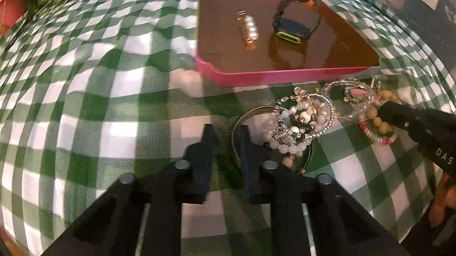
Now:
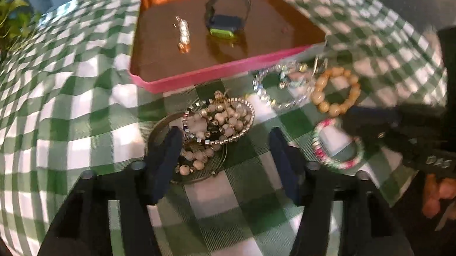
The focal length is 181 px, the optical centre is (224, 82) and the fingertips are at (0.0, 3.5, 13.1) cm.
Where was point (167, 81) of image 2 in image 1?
[240, 75]
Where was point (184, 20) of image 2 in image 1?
[251, 16]
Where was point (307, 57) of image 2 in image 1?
[364, 76]
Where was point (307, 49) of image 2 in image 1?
[366, 69]
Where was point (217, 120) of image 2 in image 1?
[304, 118]
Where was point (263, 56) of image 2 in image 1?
[330, 68]
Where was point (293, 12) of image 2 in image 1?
[349, 31]
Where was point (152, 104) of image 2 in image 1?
[221, 97]
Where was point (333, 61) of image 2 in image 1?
[383, 84]
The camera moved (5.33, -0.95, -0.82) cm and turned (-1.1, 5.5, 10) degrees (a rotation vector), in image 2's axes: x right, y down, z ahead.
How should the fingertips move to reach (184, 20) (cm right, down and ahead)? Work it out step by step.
In image 1: (251, 16)
Lens distortion: small
Without the rotation = (251, 16) rotated by (1.1, -5.5, -10) degrees = (222, 10)
Disparity in x = 222 - 184 = 38 px
Pixels from centre = 222 - 224 = -2 px
Depth = (focal length · move right - pixels from centre · move ahead) / disparity = (181 · 5.33 - (-2) · (-0.82)) / 38 = (964.73 - 1.64) / 38 = 963.09 / 38 = 25.3 cm
Right of the camera ≈ -6.0 cm
Down from the camera ≈ -9.2 cm
From the fingertips = (right, down, depth) - fingertips = (-6.0, -9.2, 25.3) - (0.0, 3.5, 13.1) = (-6.0, -12.7, 12.2) cm
Between the fingers? no
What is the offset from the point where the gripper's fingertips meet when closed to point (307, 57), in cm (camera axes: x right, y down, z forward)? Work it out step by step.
In image 1: (364, 76)
Lens distortion: too large to triangulate
Estimated depth ≈ 19.8 cm
Right of the camera ≈ 9.9 cm
Down from the camera ≈ -3.1 cm
From the fingertips = (right, down, depth) - fingertips = (9.9, -3.1, 19.8) - (0.0, 3.5, 13.1) = (9.9, -6.6, 6.7) cm
Between the fingers? no
